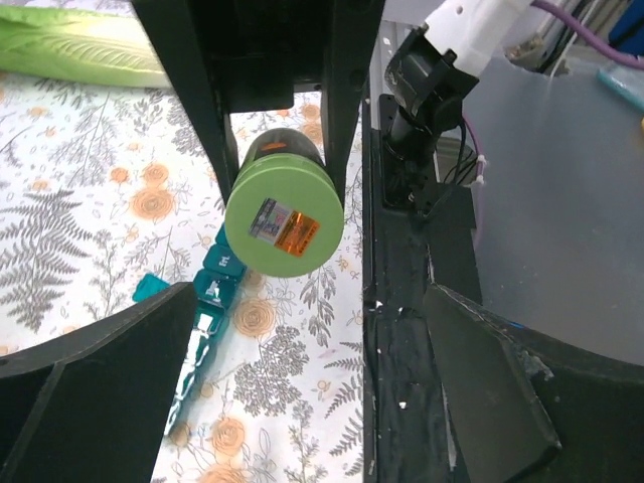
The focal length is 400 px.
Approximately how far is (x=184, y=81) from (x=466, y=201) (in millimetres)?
402

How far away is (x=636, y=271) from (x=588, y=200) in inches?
4.18

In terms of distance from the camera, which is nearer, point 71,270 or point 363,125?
point 71,270

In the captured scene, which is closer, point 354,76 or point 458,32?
point 354,76

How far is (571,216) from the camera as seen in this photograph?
0.504 m

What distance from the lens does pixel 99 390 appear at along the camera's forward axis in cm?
8.3

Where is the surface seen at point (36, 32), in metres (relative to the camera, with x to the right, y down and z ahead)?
(-0.318, -0.244, 0.448)

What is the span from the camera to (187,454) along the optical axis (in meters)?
0.315

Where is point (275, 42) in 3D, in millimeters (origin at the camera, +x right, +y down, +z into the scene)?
(-19, -97, 187)

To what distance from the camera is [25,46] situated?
45.1cm

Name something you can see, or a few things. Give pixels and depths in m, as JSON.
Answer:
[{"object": "cap", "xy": [282, 216], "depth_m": 0.161}, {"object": "strip", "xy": [206, 302], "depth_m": 0.358}]

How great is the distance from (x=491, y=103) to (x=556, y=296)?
0.319m

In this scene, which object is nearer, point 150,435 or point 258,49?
point 150,435

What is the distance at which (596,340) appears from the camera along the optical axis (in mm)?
417

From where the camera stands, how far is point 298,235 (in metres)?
0.165

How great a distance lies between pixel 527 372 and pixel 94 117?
1.777 ft

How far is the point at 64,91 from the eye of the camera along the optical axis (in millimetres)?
495

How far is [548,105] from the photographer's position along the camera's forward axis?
616 mm
